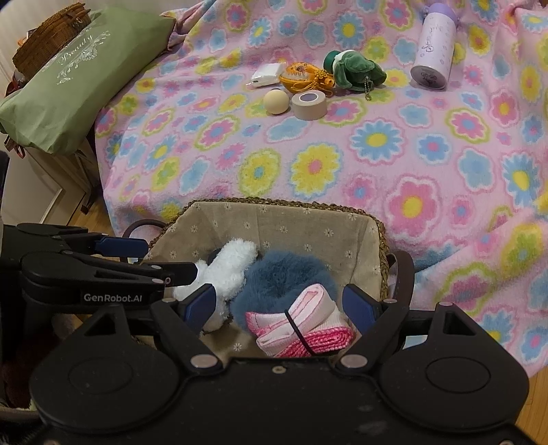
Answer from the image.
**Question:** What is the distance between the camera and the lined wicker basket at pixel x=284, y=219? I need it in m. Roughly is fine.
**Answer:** 0.27

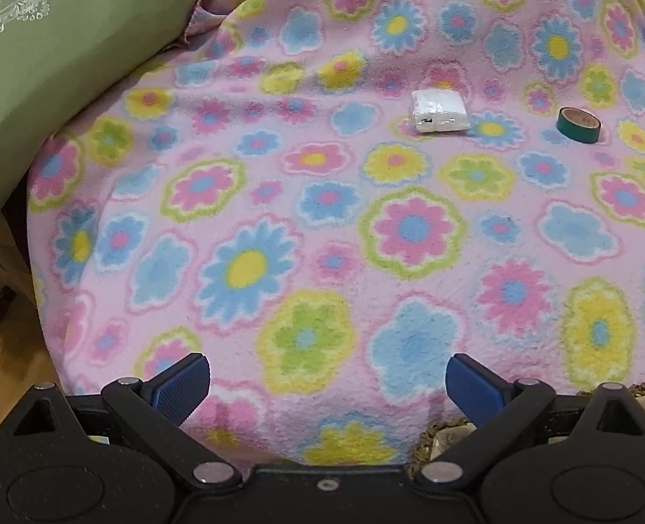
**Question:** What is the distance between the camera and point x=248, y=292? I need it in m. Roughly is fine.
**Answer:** 0.23

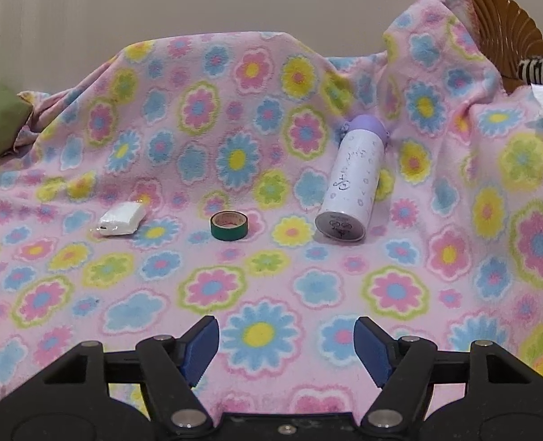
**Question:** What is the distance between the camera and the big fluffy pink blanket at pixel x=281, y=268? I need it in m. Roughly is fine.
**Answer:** 0.35

